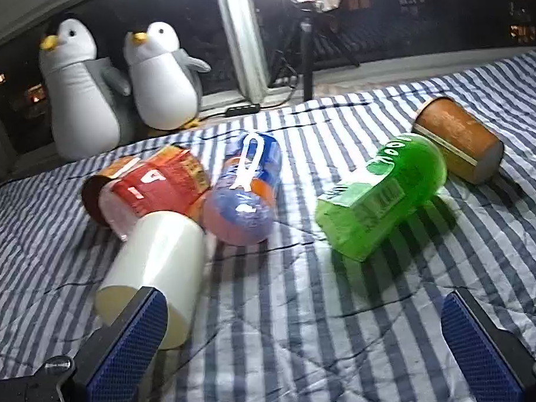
Q1. From the camera's view, to reach the blue cup near (245,191), which way must the green bottle near (380,197) travel horizontally?
A1. Left.

Q2. one word, left or right: which side of the green bottle near (380,197) is the red cup near (152,189) on in the picture?
A2. Left.

Q3. quick one: does the green bottle near (380,197) move right or left to get to the orange cup near (462,139)?
A3. Right.

Q4. Is the green bottle near (380,197) narrow enough to fit between gripper fingers that open to 90 millimetres?
A4. Yep.

